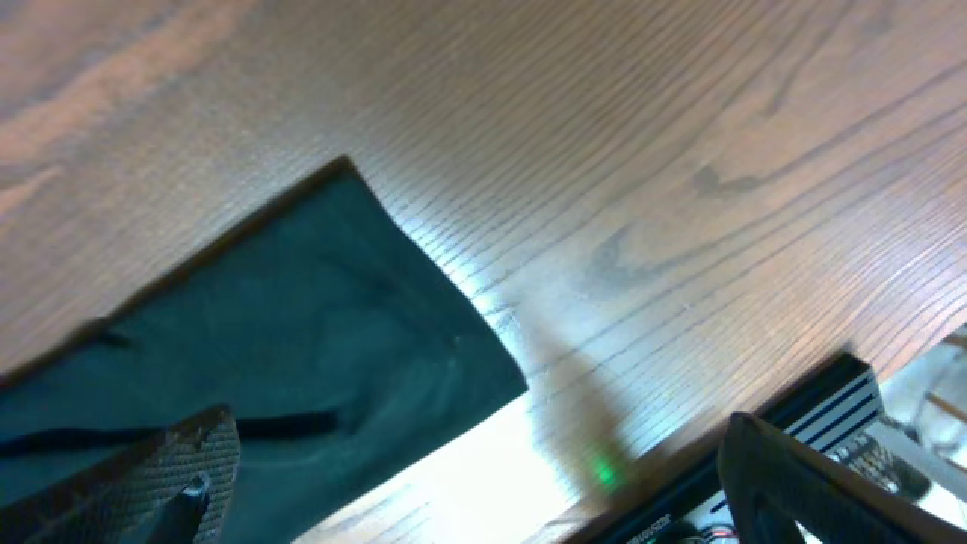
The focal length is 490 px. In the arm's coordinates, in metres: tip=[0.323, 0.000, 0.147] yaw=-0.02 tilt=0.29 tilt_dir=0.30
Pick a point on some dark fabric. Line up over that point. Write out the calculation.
Dark fabric: at (318, 322)
Where the gripper would land: (391, 237)
Error right in the image ≈ -0.039 m
Error up in the image ≈ -0.042 m
Image right, in the arm's axes = (cos(yaw), sin(yaw)) = (cos(-0.02), sin(-0.02)) = (1.000, -0.020)
Image up, in the arm's axes = (-sin(yaw), cos(yaw)) = (0.020, 1.000)
Move = error right × image right + error up × image up = -0.039 × (1.000, -0.020) + (-0.042) × (0.020, 1.000) = (-0.040, -0.041) m
New position = tip + move = (0.323, 0.000) + (-0.040, -0.041) = (0.283, -0.041) m
Distance to move = √((-0.040)² + (-0.041)²) = 0.057 m
Lined up before moving (within 0.02 m)? 0.057 ≥ 0.02, so no
